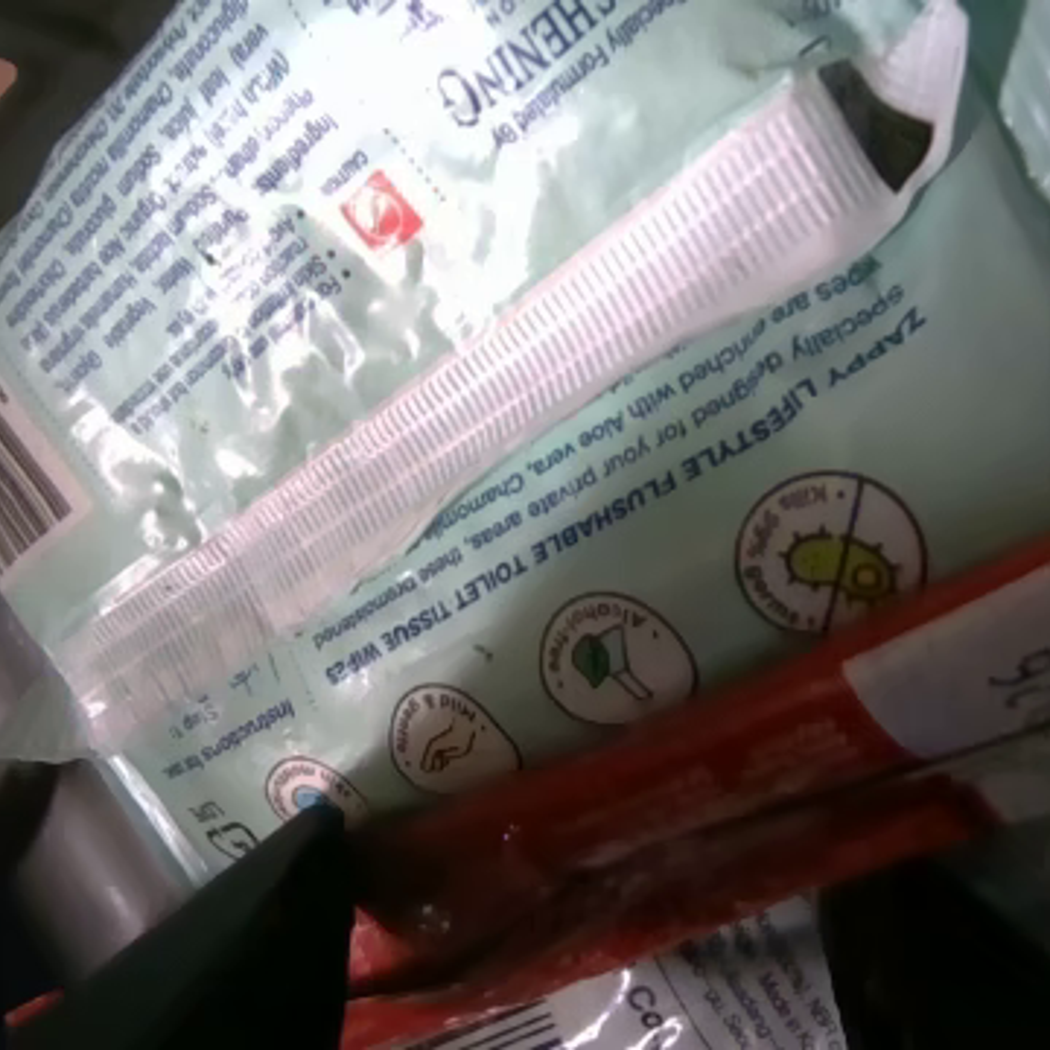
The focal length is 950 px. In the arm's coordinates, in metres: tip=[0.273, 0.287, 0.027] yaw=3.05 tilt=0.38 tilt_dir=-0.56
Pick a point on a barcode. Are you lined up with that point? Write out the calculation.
Barcode: at (13, 479)
Where the gripper would land: (575, 861)
Error right in the picture ≈ -0.057 m
Error up in the picture ≈ 0.036 m
Picture right, in the arm's axes = (cos(yaw), sin(yaw)) = (cos(3.05), sin(3.05)) = (-0.996, 0.091)
Picture up, in the arm's axes = (-sin(yaw), cos(yaw)) = (-0.091, -0.996)
Move = error right × picture right + error up × picture up = -0.057 × (-0.996, 0.091) + 0.036 × (-0.091, -0.996) = (0.053, -0.041) m
Target = tip + move = (0.273, 0.287) + (0.053, -0.041) = (0.326, 0.246) m
Distance to move = √(0.053² + (-0.041)²) = 0.067 m
Lined up (within 0.02 m)? 0.067 ≥ 0.02, so no
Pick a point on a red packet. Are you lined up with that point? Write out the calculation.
Red packet: at (899, 727)
Where the gripper would land: (575, 861)
Error right in the picture ≈ 0.030 m
Error up in the picture ≈ 0.028 m
Picture right, in the arm's axes = (cos(yaw), sin(yaw)) = (cos(3.05), sin(3.05)) = (-0.996, 0.091)
Picture up, in the arm's axes = (-sin(yaw), cos(yaw)) = (-0.091, -0.996)
Move = error right × picture right + error up × picture up = 0.030 × (-0.996, 0.091) + 0.028 × (-0.091, -0.996) = (-0.032, -0.025) m
Target = tip + move = (0.273, 0.287) + (-0.032, -0.025) = (0.241, 0.262) m
Distance to move = √((-0.032)² + (-0.025)²) = 0.041 m
Lined up (within 0.02 m)? 0.041 ≥ 0.02, so no
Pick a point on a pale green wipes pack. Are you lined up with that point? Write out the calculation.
Pale green wipes pack: at (491, 409)
Where the gripper would land: (575, 861)
Error right in the picture ≈ -0.003 m
Error up in the picture ≈ 0.047 m
Picture right, in the arm's axes = (cos(yaw), sin(yaw)) = (cos(3.05), sin(3.05)) = (-0.996, 0.091)
Picture up, in the arm's axes = (-sin(yaw), cos(yaw)) = (-0.091, -0.996)
Move = error right × picture right + error up × picture up = -0.003 × (-0.996, 0.091) + 0.047 × (-0.091, -0.996) = (-0.001, -0.047) m
Target = tip + move = (0.273, 0.287) + (-0.001, -0.047) = (0.272, 0.240) m
Distance to move = √((-0.001)² + (-0.047)²) = 0.047 m
Lined up (within 0.02 m)? 0.047 ≥ 0.02, so no
